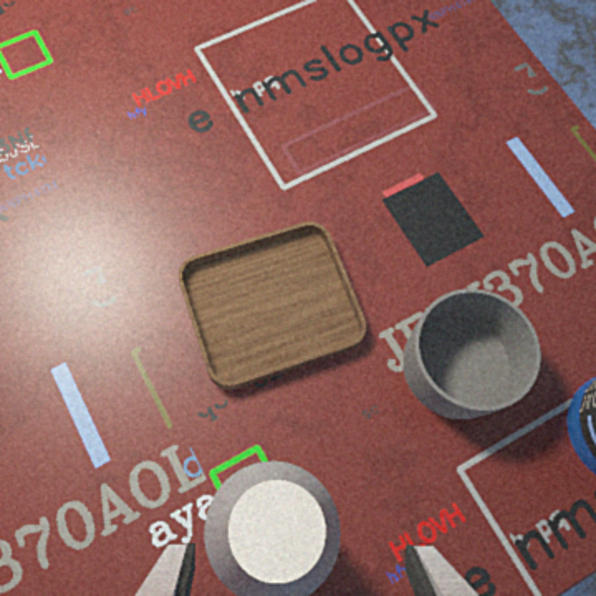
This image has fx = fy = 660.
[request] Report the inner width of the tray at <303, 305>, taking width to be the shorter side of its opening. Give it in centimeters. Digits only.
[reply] 7.5
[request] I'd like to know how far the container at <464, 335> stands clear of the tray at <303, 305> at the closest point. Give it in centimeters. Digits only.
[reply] 2.4
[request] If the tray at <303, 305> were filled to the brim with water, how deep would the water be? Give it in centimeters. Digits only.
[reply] 0.9
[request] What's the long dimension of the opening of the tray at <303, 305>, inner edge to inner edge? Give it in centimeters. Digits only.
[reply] 8.8
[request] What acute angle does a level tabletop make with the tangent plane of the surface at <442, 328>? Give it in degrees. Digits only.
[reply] 0
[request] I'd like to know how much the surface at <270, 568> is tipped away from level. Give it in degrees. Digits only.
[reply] 0
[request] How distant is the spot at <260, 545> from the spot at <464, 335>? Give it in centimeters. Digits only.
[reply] 21.8
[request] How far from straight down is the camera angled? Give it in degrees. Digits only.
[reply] 20
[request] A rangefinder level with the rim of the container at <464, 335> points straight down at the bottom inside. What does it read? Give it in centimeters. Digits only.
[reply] 3.5
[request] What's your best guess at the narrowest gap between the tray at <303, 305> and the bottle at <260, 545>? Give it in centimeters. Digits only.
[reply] 5.2
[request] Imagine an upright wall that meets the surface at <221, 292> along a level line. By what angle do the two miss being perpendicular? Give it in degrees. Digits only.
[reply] 0
